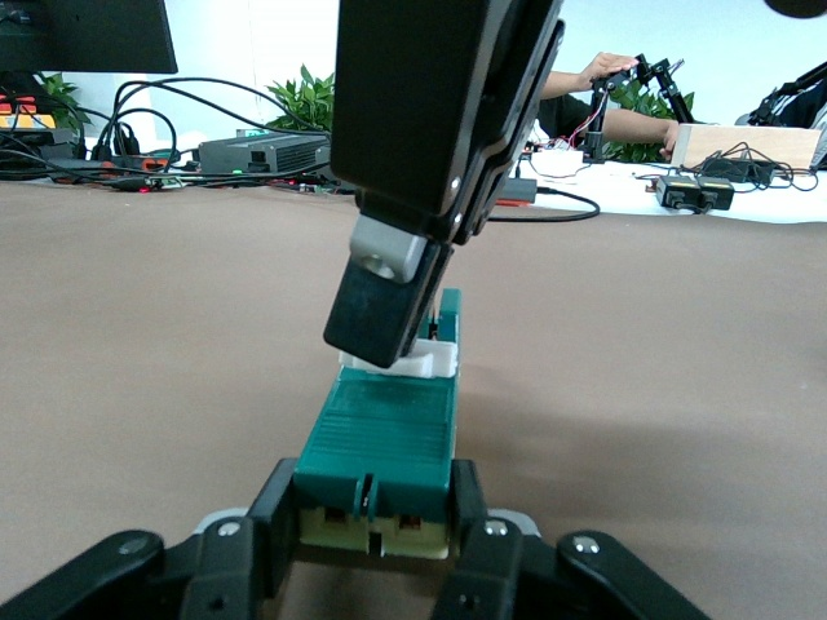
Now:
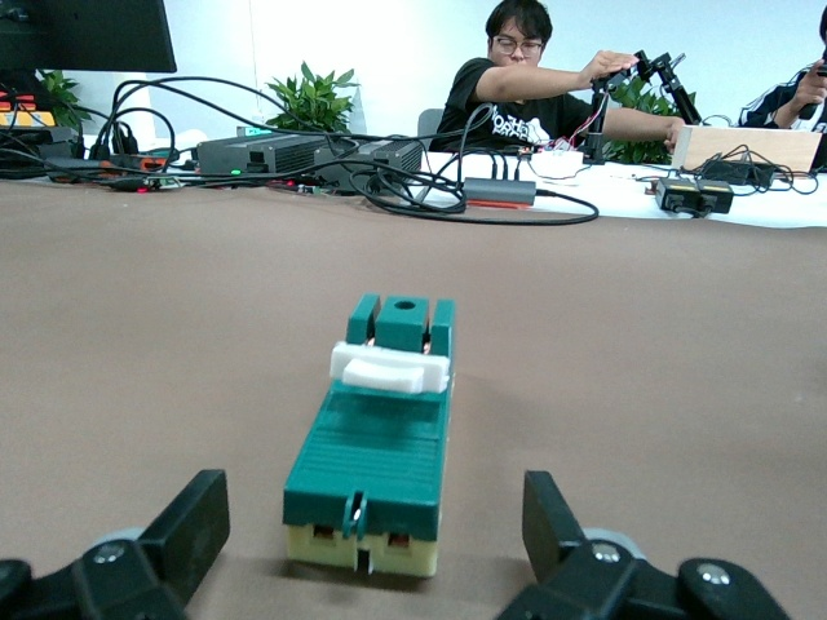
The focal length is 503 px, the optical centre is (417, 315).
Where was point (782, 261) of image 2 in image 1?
[783, 255]
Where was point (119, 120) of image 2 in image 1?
[120, 121]
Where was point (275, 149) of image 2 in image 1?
[276, 148]
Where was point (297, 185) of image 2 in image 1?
[299, 184]
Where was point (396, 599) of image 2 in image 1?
[407, 581]
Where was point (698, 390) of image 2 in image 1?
[703, 379]
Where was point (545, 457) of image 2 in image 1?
[553, 444]
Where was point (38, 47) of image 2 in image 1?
[39, 48]
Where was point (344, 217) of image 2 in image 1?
[346, 215]
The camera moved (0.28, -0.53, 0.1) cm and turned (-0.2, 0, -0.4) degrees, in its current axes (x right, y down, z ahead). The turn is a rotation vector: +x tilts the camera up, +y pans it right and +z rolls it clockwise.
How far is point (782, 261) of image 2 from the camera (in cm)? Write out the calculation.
Same point in image 1: (783, 255)
Lens distortion: small
With the camera's turn undone = (783, 255) rotated by (0.2, 0, 0.4) degrees = (784, 256)
Shift in y = 256 - 261 = -5 px, too small to triangulate
Depth ≈ 45.1 cm
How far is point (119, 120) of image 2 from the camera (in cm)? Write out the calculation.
Same point in image 1: (120, 121)
Lens distortion: small
With the camera's turn undone = (120, 121) rotated by (0.2, 0, 0.4) degrees = (121, 117)
Shift in y = 117 - 120 = -3 px, too small to triangulate
Depth ≈ 75.1 cm
